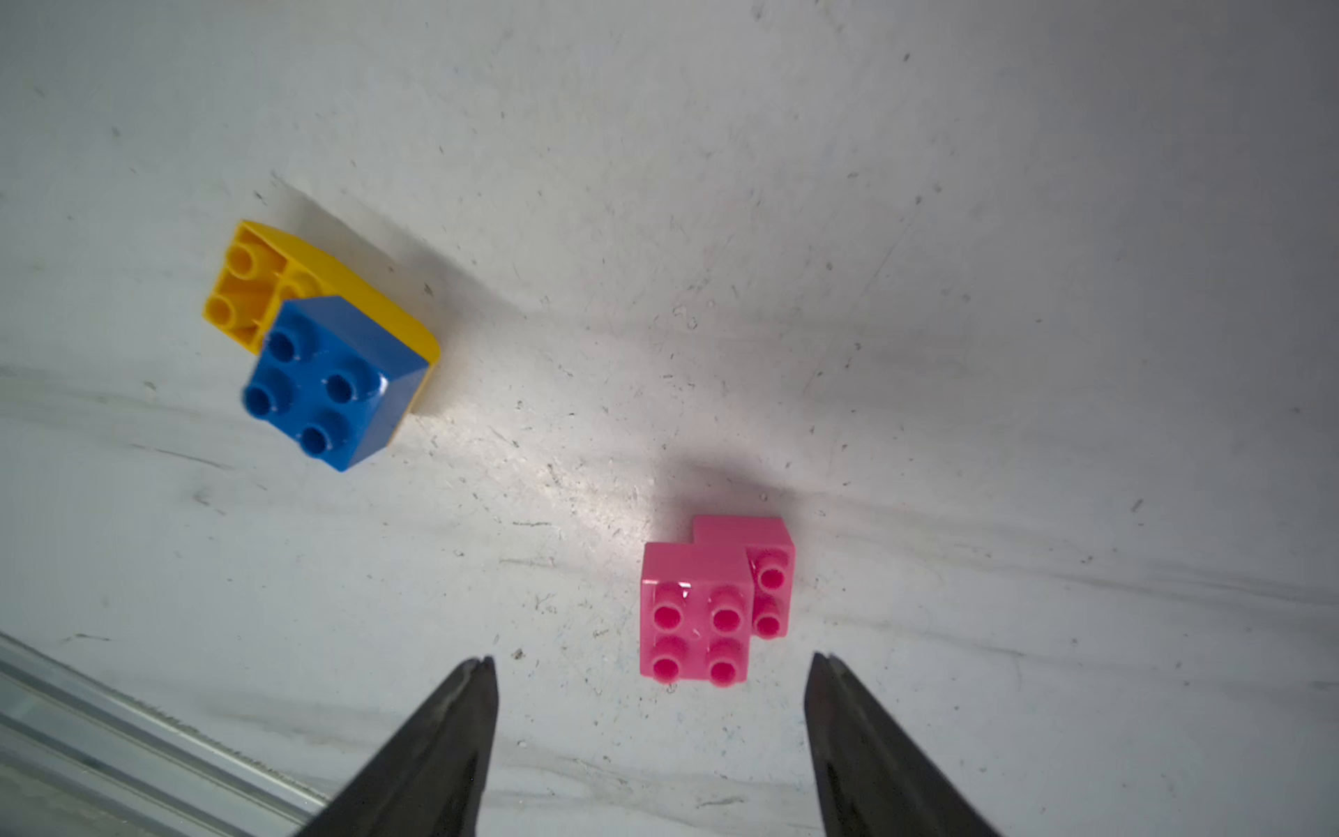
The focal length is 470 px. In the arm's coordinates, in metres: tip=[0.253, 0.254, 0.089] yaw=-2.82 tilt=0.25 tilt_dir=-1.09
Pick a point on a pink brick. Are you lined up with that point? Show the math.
Pink brick: pixel (694, 577)
Spot straight below the gripper: (658, 584)
Gap right in the image: about 0.010 m
Gap up in the image: about 0.002 m
Image right, in the arm's axes = (cos(yaw), sin(yaw)) = (cos(-2.82), sin(-2.82)) = (-0.949, -0.316)
Image up, in the arm's axes = (-sin(yaw), cos(yaw)) = (0.316, -0.949)
Move = gap right * image right + gap up * image up = 0.010 * (-0.949, -0.316) + 0.002 * (0.316, -0.949) = (-0.009, -0.005) m
Goal = tip + move = (0.253, 0.254) + (-0.009, -0.005) = (0.244, 0.249) m
Length of the move = sqrt((-0.009)^2 + (-0.005)^2) = 0.010 m
Lined up (within 0.02 m)? 0.010 < 0.02, so yes
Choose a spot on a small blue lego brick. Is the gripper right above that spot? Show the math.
Small blue lego brick: pixel (337, 379)
Spot straight below the gripper: (658, 584)
Gap right in the image: about -0.083 m
Gap up in the image: about 0.053 m
Image right, in the arm's axes = (cos(yaw), sin(yaw)) = (cos(-2.82), sin(-2.82)) = (-0.949, -0.316)
Image up, in the arm's axes = (-sin(yaw), cos(yaw)) = (0.316, -0.949)
Move = gap right * image right + gap up * image up = -0.083 * (-0.949, -0.316) + 0.053 * (0.316, -0.949) = (0.096, -0.024) m
Goal = tip + move = (0.253, 0.254) + (0.096, -0.024) = (0.349, 0.230) m
Length of the move = sqrt(0.096^2 + (-0.024)^2) = 0.099 m
Lined up (within 0.02 m)? 0.099 >= 0.02, so no
